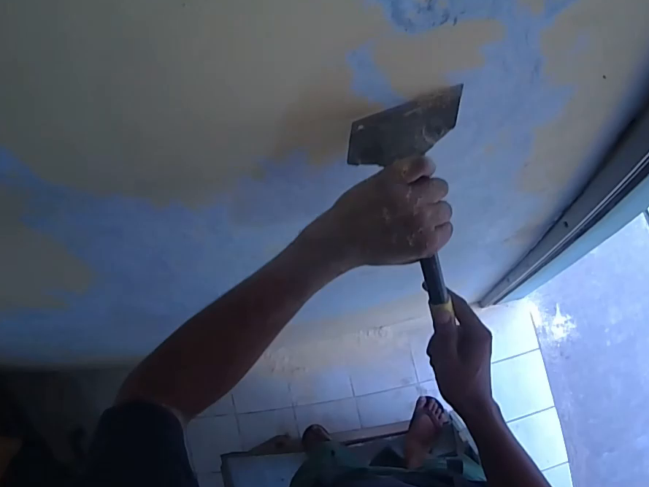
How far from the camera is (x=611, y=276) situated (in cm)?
213.2

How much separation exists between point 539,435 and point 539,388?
24.1cm

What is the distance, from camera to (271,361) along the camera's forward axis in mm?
2305

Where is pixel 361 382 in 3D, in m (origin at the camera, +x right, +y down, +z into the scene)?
(0.177, 0.703, 2.177)

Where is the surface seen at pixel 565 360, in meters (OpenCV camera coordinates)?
(1.239, 0.653, 2.063)

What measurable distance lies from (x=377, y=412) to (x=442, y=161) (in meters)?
1.881

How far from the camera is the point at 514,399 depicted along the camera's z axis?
194.2cm

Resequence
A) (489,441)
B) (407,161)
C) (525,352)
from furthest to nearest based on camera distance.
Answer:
(525,352) → (489,441) → (407,161)

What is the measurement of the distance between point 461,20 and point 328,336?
209.3 centimetres

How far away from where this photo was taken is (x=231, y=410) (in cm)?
223.3

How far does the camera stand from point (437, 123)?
0.353m

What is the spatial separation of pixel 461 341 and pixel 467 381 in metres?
0.045

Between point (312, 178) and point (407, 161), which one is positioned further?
point (312, 178)

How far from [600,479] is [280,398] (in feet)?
5.874

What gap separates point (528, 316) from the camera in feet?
6.758

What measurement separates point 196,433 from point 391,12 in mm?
2360

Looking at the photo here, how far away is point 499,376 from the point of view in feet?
6.467

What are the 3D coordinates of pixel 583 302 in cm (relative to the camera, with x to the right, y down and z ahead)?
(138.5, 36.1, 213.2)

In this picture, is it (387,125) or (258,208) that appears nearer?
(387,125)

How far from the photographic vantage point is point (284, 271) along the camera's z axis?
0.397 m

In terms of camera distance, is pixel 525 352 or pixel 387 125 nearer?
pixel 387 125

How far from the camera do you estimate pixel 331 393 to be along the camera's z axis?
2.191 metres

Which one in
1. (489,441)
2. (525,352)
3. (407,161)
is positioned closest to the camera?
(407,161)
